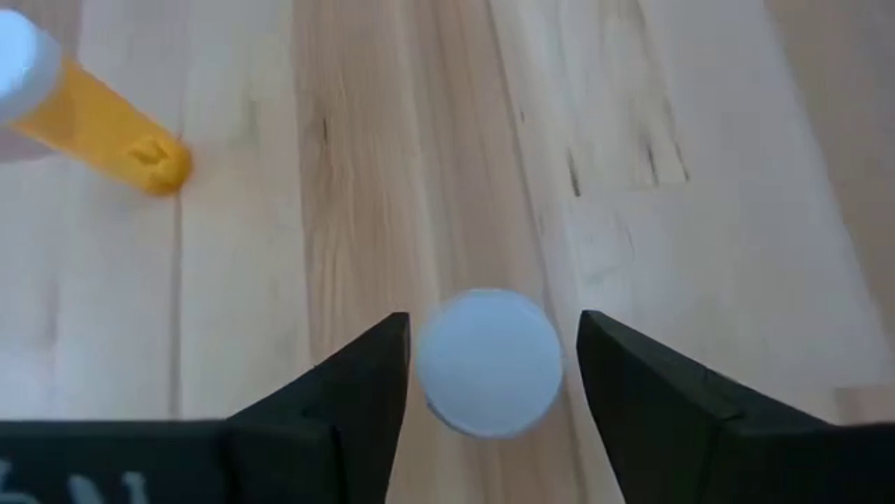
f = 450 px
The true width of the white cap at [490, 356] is 27mm.
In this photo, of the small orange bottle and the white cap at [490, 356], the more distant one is the small orange bottle.
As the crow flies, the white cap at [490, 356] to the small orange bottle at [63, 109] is 125mm.
